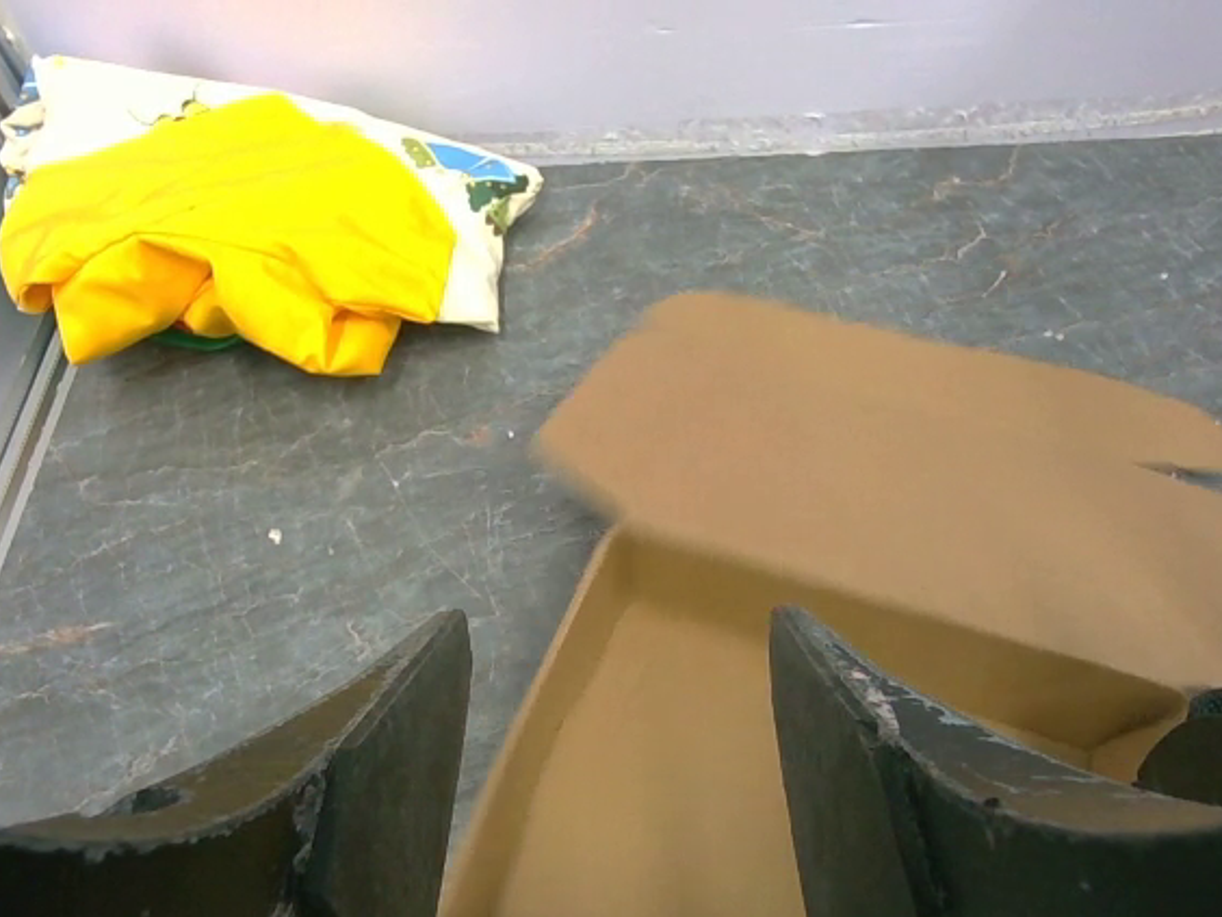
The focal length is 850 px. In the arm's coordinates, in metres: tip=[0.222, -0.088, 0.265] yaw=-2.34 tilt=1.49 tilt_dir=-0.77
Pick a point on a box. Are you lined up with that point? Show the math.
Box: pixel (967, 510)
Spot straight below the gripper: (609, 908)
Error right in the image ≈ 0.175 m
Error up in the image ≈ 0.168 m
Image right, in the arm's axes = (cos(yaw), sin(yaw)) = (cos(-2.34), sin(-2.34)) = (-0.696, -0.718)
Image up, in the arm's axes = (-sin(yaw), cos(yaw)) = (0.718, -0.696)
Move = error right × image right + error up × image up = 0.175 × (-0.696, -0.718) + 0.168 × (0.718, -0.696) = (-0.001, -0.243) m
New position = tip + move = (0.222, -0.088) + (-0.001, -0.243) = (0.221, -0.331) m
Distance to move = √((-0.001)² + (-0.243)²) = 0.243 m
Lined up (within 0.02 m)? 0.243 ≥ 0.02, so no
